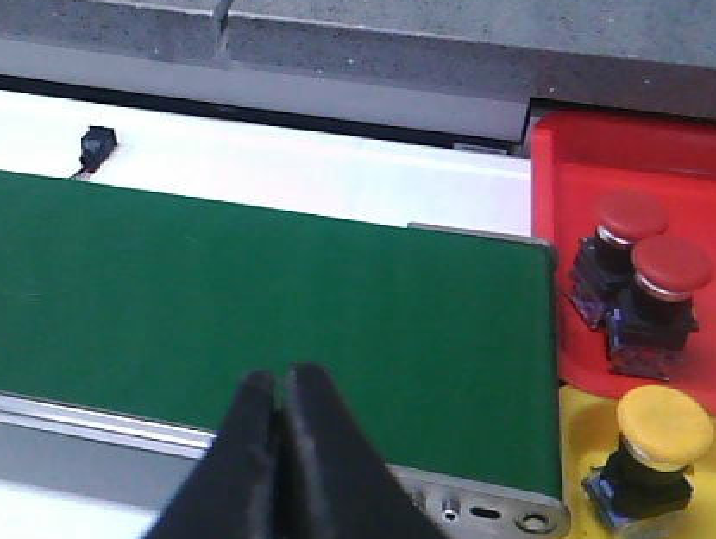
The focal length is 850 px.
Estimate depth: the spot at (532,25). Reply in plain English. The spot at (532,25) sits 58.5 cm from the camera.
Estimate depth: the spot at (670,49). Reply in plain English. The spot at (670,49) sits 57.0 cm from the camera.
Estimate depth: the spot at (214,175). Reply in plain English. The spot at (214,175) sits 60.2 cm from the camera.
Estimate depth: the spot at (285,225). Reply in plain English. The spot at (285,225) sits 46.0 cm from the camera.
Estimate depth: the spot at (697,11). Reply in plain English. The spot at (697,11) sits 61.2 cm from the camera.
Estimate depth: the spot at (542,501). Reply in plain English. The spot at (542,501) sits 35.2 cm from the camera.
